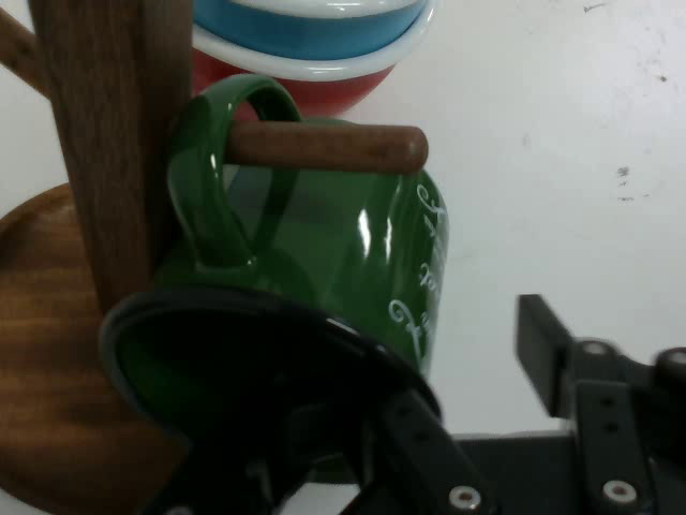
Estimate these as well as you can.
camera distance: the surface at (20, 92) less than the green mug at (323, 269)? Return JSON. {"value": false}
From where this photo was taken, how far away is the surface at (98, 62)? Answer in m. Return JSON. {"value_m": 0.139}
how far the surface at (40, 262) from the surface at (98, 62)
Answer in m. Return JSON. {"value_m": 0.148}
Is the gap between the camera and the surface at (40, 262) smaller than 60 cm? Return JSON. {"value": true}
